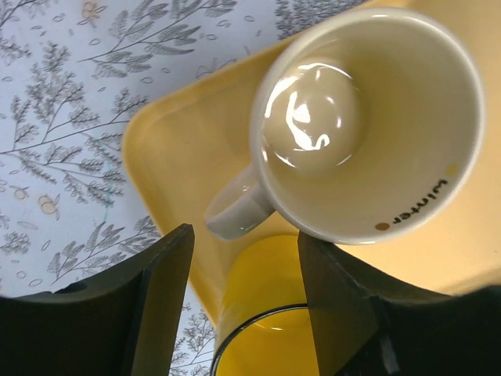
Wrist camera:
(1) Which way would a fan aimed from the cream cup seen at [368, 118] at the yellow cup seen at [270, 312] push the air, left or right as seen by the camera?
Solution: left
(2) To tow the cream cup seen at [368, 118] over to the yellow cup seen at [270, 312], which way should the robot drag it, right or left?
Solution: left
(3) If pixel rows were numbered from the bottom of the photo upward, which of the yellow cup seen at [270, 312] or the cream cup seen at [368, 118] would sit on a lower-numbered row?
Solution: the yellow cup
